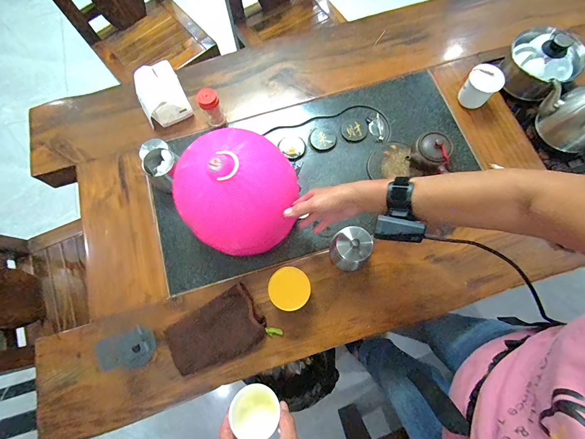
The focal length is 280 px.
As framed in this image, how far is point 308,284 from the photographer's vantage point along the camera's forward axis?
21.93 inches

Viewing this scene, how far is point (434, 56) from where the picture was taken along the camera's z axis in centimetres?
83.2

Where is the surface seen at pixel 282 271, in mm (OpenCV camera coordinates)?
(-20, 102, 559)

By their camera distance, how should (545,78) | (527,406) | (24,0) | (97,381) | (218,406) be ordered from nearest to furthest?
(527,406), (97,381), (545,78), (218,406), (24,0)

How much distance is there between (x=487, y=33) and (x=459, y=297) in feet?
2.525

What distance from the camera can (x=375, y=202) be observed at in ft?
1.447

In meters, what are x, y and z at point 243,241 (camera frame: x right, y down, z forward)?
(-0.101, 0.045, 0.584)

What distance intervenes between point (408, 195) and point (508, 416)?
0.270m

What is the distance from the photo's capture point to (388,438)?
0.850 m

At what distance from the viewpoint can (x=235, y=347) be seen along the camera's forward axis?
580 millimetres

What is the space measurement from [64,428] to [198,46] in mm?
1332

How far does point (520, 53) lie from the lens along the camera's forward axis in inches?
27.04

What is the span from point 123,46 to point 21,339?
3.721ft

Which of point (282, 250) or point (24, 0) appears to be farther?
point (24, 0)

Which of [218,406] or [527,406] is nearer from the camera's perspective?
[527,406]

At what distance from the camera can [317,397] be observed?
866mm

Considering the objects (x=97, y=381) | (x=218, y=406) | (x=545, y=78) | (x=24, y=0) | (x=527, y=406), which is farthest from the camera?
(x=24, y=0)

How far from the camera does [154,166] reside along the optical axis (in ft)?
2.158

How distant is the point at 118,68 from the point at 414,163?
123.3 centimetres

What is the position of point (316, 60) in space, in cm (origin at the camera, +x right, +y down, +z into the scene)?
(6.7, -44.1, 78.6)

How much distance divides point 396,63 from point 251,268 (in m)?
0.661

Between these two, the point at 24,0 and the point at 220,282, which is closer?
the point at 220,282

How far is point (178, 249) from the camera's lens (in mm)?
664
